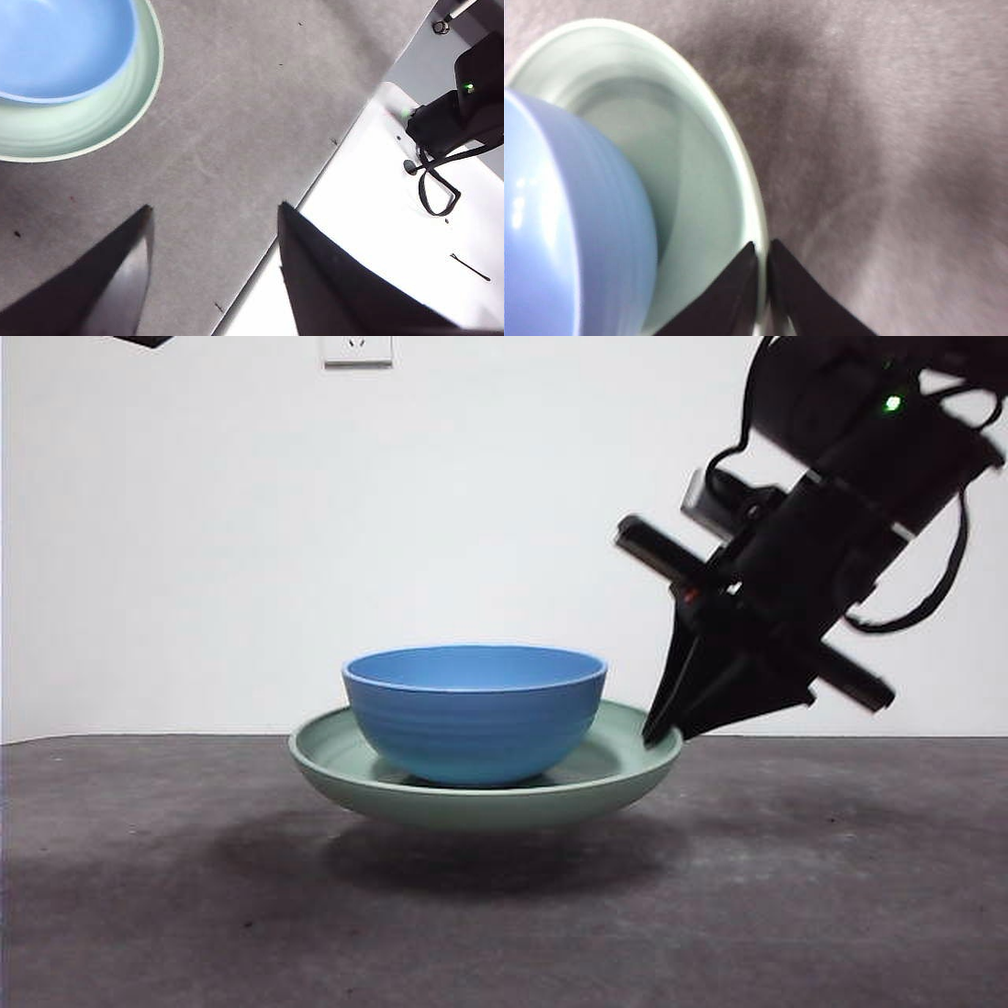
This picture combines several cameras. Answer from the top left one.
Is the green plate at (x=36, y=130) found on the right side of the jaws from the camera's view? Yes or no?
No
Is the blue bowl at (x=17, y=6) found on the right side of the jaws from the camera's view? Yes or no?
No
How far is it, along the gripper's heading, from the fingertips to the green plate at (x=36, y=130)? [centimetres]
The green plate at (x=36, y=130) is 18 cm ahead.
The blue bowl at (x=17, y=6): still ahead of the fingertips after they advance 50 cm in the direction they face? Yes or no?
No
